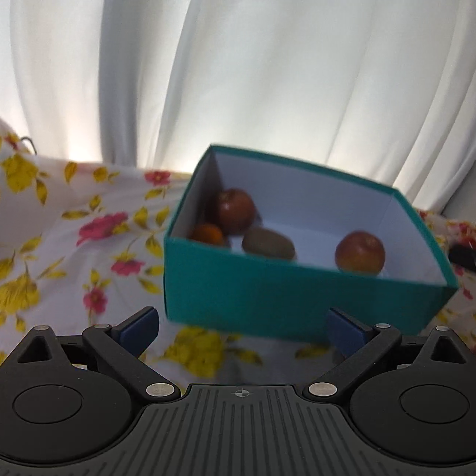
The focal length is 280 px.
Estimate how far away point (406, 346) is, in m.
0.07
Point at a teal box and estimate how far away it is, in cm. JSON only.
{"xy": [231, 290], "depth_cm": 22.1}
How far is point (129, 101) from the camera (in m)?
0.36
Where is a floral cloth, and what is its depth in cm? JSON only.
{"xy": [51, 241], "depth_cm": 30.8}
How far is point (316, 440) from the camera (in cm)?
4.6
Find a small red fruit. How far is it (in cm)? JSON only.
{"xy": [231, 208], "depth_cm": 35.3}
